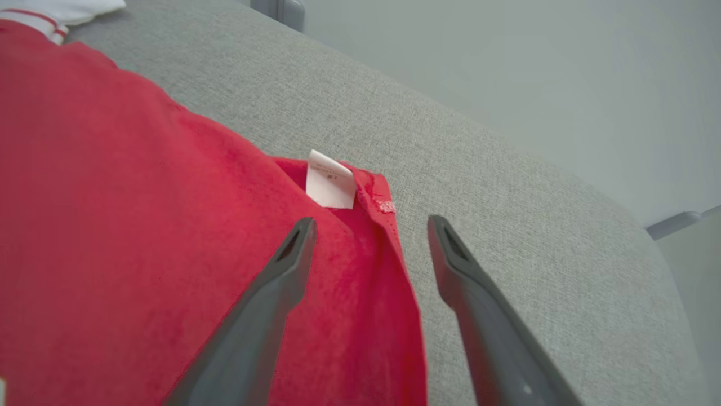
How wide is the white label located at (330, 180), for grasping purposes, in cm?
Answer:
roughly 2.5 centimeters
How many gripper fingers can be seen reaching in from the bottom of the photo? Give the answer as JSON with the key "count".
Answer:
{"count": 2}
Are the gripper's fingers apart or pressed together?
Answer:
Apart
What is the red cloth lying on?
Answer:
The red cloth is lying on a grey, fabric-textured surface.
